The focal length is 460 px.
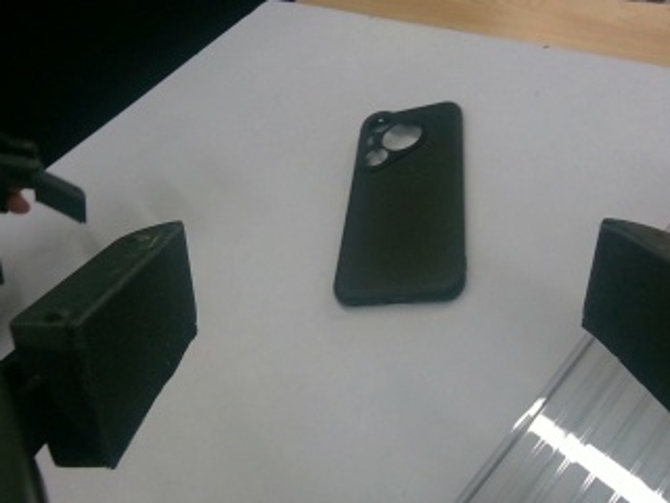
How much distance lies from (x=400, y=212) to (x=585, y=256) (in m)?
0.108

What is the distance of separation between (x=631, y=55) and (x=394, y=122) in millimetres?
190

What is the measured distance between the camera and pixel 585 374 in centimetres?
19.8

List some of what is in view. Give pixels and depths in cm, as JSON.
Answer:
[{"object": "case", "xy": [407, 204], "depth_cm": 28.7}]

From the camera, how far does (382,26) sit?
17.95 inches

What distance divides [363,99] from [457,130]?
11.0 cm

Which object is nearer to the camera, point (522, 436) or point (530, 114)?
point (522, 436)

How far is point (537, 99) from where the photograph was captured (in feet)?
1.025

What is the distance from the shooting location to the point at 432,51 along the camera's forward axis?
0.396 m

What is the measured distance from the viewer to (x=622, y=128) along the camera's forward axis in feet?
0.885

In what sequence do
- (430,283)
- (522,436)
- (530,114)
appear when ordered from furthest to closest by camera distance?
1. (530,114)
2. (430,283)
3. (522,436)

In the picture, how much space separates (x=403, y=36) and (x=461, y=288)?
0.948 feet

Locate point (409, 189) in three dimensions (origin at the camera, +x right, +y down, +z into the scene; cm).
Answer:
(4.8, -4.0, 29.3)

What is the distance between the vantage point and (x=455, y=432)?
0.674 feet

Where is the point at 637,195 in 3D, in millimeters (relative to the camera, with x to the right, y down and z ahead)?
(165, -30, 239)

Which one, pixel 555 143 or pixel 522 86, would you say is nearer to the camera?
pixel 555 143

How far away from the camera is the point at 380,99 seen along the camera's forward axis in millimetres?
382

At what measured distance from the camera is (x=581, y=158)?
0.881ft
